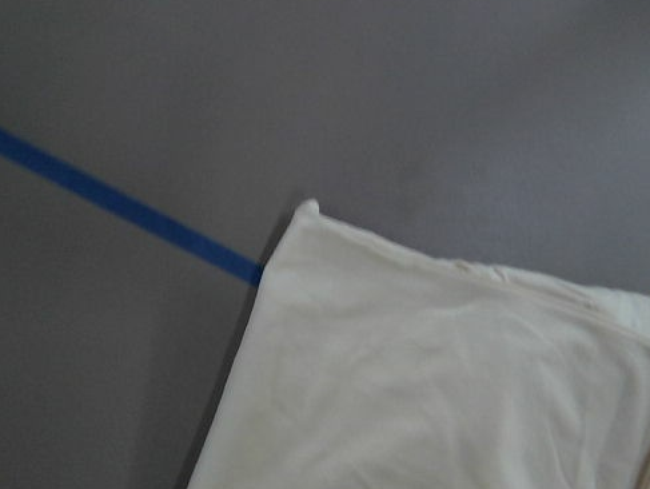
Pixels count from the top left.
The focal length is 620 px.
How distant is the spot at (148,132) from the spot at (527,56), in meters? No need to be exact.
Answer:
0.23 m
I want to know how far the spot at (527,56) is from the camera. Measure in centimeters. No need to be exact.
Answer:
38 cm
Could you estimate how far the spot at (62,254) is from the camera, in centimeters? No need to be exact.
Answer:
27 cm
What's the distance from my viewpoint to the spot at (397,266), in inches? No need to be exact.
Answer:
12 in
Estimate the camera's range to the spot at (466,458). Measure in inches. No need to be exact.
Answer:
12 in
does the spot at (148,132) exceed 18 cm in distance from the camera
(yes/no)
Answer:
yes
